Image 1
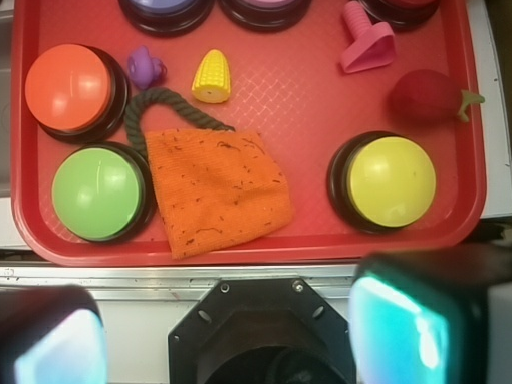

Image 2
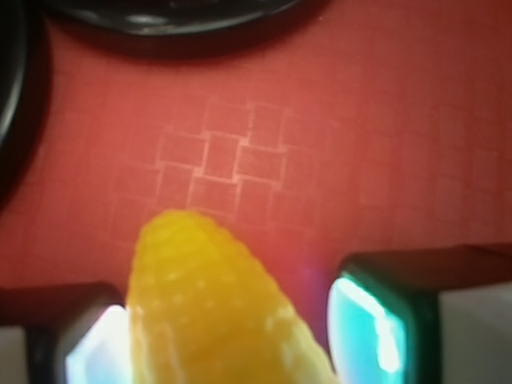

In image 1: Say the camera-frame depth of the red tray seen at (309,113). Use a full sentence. The camera's distance to the red tray seen at (309,113) comes out to 296 mm.
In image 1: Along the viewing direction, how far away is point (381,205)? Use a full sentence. Point (381,205) appears at a camera distance of 265 mm.
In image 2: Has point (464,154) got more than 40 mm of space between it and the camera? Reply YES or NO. YES
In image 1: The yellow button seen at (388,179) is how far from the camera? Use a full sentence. Along the camera's viewing axis, the yellow button seen at (388,179) is 263 mm out.
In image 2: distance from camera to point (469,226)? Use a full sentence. From the lens, point (469,226) is about 75 mm away.
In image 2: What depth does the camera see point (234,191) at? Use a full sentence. From the lens, point (234,191) is about 72 mm away.
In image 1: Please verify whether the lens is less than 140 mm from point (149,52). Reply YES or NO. NO
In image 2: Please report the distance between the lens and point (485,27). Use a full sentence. Point (485,27) sits 82 mm from the camera.
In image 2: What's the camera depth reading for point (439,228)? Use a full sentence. The camera sees point (439,228) at a depth of 74 mm.
